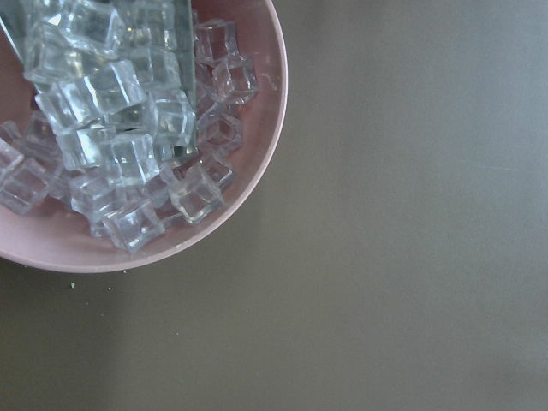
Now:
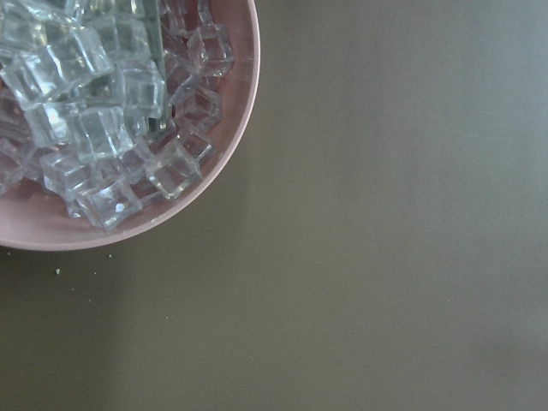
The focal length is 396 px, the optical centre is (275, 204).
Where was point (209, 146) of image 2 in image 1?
[230, 172]
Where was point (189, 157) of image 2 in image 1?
[212, 183]
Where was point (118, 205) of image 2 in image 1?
[143, 229]
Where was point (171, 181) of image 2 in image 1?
[192, 204]
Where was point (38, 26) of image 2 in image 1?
[73, 53]
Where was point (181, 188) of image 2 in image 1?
[202, 213]
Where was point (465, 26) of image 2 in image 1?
[476, 60]
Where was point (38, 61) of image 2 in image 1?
[74, 88]
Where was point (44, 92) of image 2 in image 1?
[79, 120]
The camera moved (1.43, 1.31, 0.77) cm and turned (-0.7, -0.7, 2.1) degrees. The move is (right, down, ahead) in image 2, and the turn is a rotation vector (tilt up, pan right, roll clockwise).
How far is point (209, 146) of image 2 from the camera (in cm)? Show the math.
In image 1: (230, 172)
Lens distortion: small
Corrected for the turn = (230, 172) rotated by (0.7, 0.7, -2.1) degrees = (234, 169)
Parallax in x = 234 - 209 = 25 px
Pixels from centre = 234 - 275 = -41 px
Depth = (focal length * move right - pixels from centre * move ahead) / parallax = (396 * 1.43 - (-41) * 0.77) / 25 = (566.28 - (-31.57)) / 25 = 597.85 / 25 = 23.9 cm
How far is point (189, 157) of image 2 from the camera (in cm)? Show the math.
In image 1: (212, 183)
Lens distortion: small
Corrected for the turn = (212, 183) rotated by (0.7, 0.7, -2.1) degrees = (216, 180)
Parallax in x = 216 - 189 = 27 px
Pixels from centre = 216 - 275 = -59 px
Depth = (focal length * move right - pixels from centre * move ahead) / parallax = (396 * 1.43 - (-59) * 0.77) / 27 = (566.28 - (-45.43)) / 27 = 611.71 / 27 = 22.7 cm
